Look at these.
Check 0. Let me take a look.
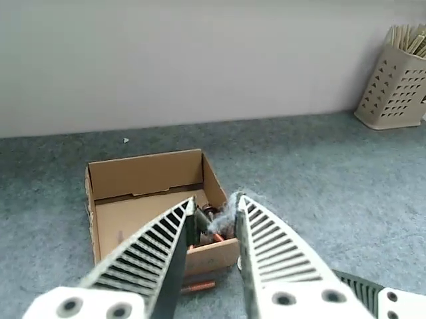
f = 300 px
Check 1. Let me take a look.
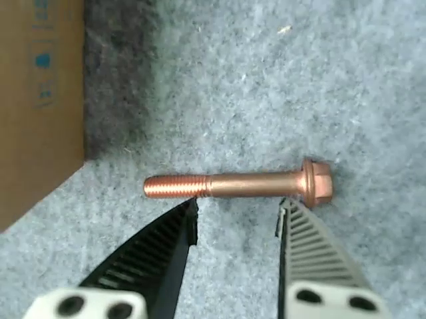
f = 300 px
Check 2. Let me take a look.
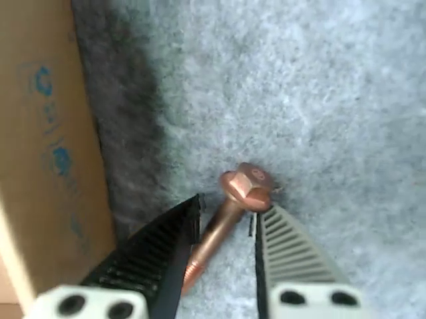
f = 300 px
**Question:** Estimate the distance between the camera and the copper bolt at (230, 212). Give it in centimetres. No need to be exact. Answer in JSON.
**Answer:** {"estimate_cm": 12}

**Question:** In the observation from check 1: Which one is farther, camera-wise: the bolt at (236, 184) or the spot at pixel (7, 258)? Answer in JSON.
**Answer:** {"estimate": "spot at pixel (7, 258)"}

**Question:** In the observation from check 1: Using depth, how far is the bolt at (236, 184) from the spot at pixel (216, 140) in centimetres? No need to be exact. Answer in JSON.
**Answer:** {"estimate_cm": 2}

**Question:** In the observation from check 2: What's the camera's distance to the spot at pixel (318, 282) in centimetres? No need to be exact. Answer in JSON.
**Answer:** {"estimate_cm": 8}

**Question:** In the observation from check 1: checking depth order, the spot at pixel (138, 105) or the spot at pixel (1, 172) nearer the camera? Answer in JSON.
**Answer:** {"estimate": "spot at pixel (1, 172)"}

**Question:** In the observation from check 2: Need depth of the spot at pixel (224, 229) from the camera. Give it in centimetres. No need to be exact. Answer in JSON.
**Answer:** {"estimate_cm": 13}

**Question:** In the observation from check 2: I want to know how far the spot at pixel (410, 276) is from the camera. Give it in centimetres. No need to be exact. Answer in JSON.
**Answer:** {"estimate_cm": 14}

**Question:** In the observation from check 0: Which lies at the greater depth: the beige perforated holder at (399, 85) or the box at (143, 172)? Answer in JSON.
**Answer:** {"estimate": "beige perforated holder"}

